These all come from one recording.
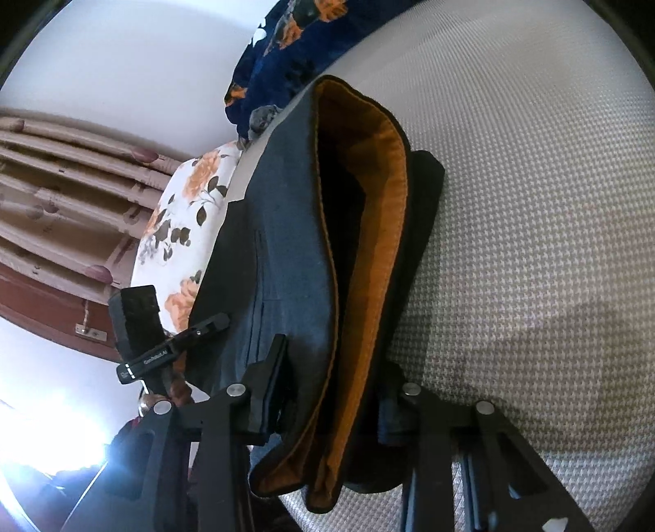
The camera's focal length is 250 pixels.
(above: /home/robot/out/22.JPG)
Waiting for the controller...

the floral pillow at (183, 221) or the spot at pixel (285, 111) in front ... the spot at pixel (285, 111)
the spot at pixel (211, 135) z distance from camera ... 30.5 in
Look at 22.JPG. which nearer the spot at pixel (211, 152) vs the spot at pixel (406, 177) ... the spot at pixel (406, 177)
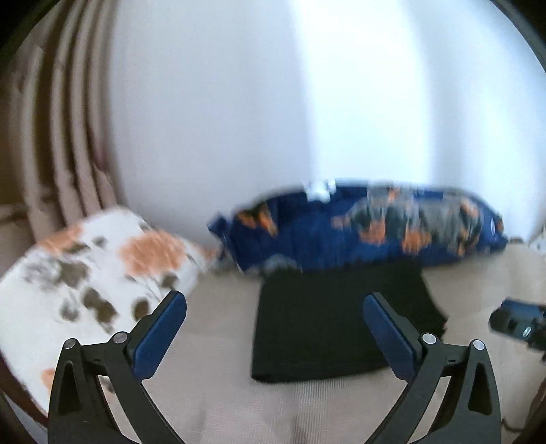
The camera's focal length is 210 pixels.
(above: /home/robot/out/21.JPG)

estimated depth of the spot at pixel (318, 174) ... 20.8 in
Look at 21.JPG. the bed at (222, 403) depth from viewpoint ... 8.0 in
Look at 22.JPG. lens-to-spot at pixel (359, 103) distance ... 3.4 in
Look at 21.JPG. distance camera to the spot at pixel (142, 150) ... 22.7 in
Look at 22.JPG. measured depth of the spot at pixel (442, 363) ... 3.5 in
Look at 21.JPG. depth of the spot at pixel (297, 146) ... 20.0 in
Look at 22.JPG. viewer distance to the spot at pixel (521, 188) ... 3.0 in
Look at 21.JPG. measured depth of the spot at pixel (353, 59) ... 14.7 in
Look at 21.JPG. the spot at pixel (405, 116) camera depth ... 16.2 in
